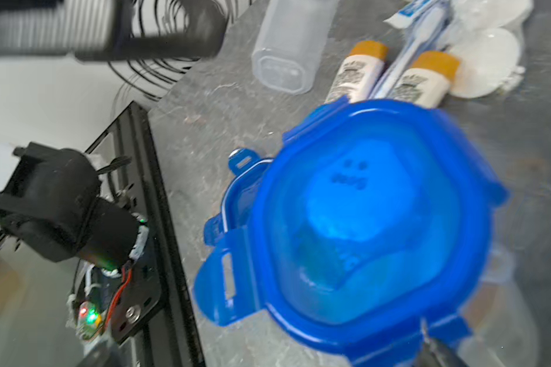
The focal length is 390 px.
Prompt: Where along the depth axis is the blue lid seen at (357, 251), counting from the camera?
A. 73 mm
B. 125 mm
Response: B. 125 mm

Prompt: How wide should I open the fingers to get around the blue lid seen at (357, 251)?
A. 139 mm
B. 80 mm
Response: B. 80 mm

